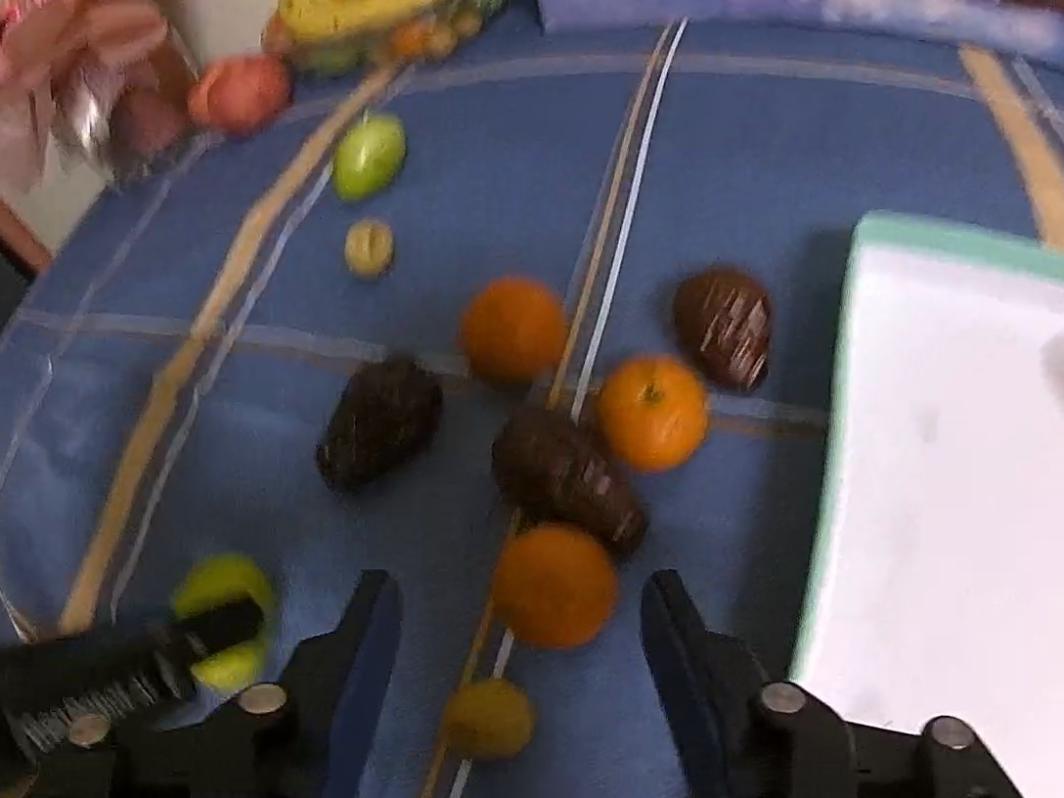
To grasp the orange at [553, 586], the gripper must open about 3 cm.
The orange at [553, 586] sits 16 cm from the camera.
